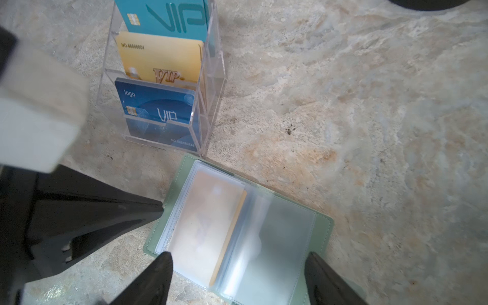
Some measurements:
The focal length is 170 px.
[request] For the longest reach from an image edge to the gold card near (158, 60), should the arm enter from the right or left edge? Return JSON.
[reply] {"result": "right"}
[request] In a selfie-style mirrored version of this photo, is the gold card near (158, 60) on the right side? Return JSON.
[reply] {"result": "yes"}
